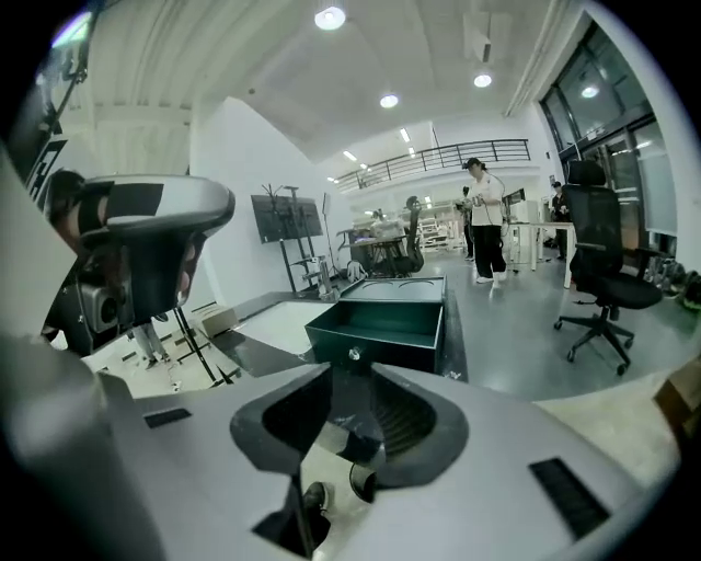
Prompt: the depth at the spot at column 462, row 267?
Response: 2.76 metres.

Prompt: What's the distance from my viewpoint to the spot near column 354, row 354?
Response: 0.25 metres.

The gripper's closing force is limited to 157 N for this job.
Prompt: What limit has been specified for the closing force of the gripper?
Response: 157 N

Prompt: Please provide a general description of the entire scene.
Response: The photograph shows a bright indoor workspace with white walls, a grey floor and ceiling lights, seen through a wide-angle lens. Gripper jaws are visible in the foreground, with an open container on a dark surface beyond them. People, desks and office furniture can be seen in the background, beneath an upper level with a railing.

Prompt: Say how much deeper the spot at column 280, row 169 sits than the spot near column 377, row 323.
Response: 2.00 metres.

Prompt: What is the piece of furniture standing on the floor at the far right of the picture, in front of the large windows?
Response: An office chair with wheels

Prompt: Please give distance of the spot near column 354, row 354 from the spot near column 377, row 323.
Response: 0.13 metres.

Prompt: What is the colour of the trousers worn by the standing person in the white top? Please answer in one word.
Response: Black

